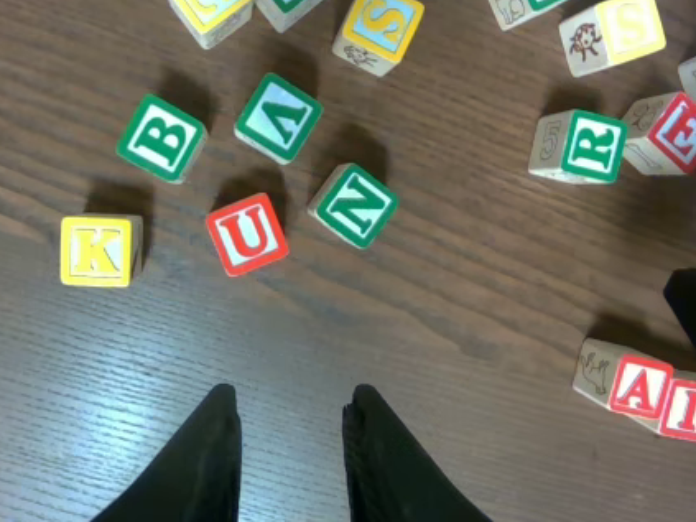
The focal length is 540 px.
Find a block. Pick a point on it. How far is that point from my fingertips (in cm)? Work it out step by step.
Where the fingertips would meet: at (283, 415), depth ≈ 9.5 cm
Block: at (385, 13), depth ≈ 23.9 cm
Ahead = object depth − fingertip depth = 23.9 − 9.5 = 14.4 cm
Right of the fingertips ≈ 4.4 cm
Down from the fingertips ≈ -12.9 cm
Distance = √(ahead² + right² + down²) = √(14.4² + 4.4² + (-12.9)²) = 19.8 cm
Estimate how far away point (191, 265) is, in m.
0.269
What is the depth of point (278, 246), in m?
0.242
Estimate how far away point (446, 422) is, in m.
0.287
